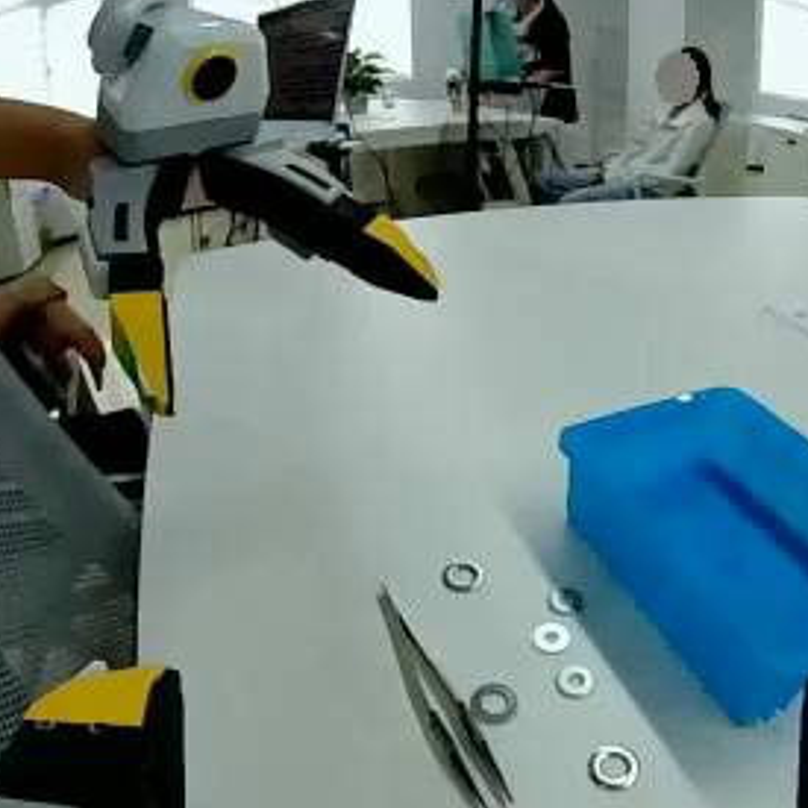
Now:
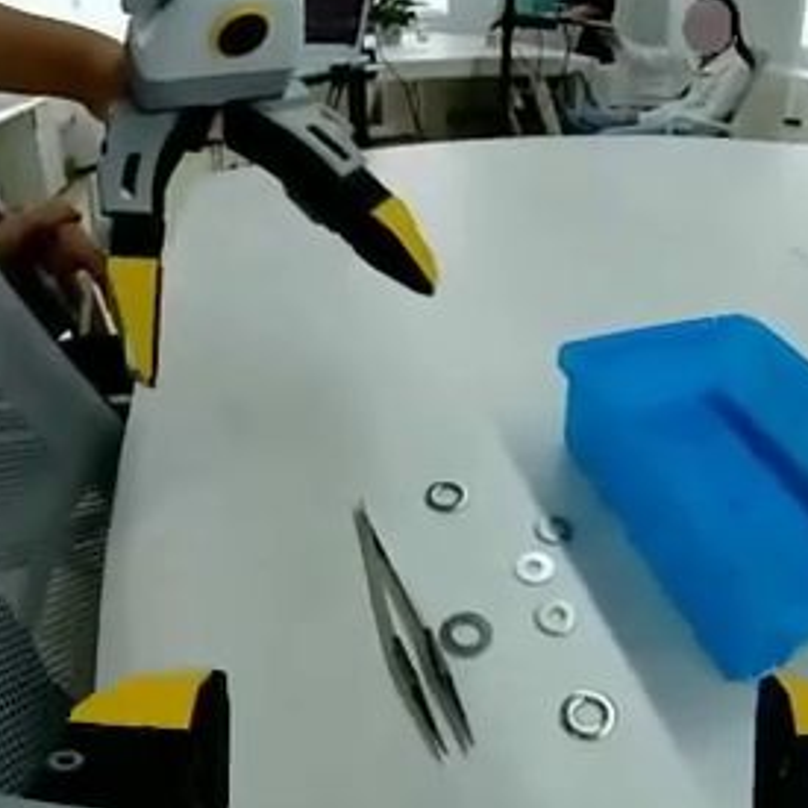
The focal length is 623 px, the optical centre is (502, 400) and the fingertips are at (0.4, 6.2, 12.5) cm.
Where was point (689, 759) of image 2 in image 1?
[707, 800]
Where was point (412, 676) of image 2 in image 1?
[449, 745]
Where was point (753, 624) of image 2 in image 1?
[756, 673]
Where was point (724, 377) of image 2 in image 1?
[712, 447]
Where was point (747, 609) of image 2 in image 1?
[750, 660]
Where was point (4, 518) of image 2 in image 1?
[12, 597]
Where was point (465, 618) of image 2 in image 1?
[492, 689]
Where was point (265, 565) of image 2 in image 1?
[294, 647]
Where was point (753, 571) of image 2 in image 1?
[752, 626]
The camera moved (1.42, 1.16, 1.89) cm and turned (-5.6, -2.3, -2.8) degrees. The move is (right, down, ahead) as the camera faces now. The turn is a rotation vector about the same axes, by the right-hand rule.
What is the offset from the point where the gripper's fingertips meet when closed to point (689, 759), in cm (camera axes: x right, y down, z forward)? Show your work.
In image 1: (707, 800)
Lens distortion: too large to triangulate
Depth ≈ 18.1 cm
Right of the camera ≈ 6.4 cm
Down from the camera ≈ 12.3 cm
Offset = (right, down, depth) − fingertips = (6.4, 12.3, 18.1) − (0.4, 6.2, 12.5) = (6.0, 6.1, 5.6) cm
Between the fingers? no
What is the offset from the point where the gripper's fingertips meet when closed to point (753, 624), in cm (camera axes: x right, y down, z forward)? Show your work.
In image 1: (756, 673)
Lens distortion: too large to triangulate
Depth ≈ 18.4 cm
Right of the camera ≈ 8.3 cm
Down from the camera ≈ 7.4 cm
Offset = (right, down, depth) − fingertips = (8.3, 7.4, 18.4) − (0.4, 6.2, 12.5) = (7.9, 1.2, 5.9) cm
Between the fingers? no
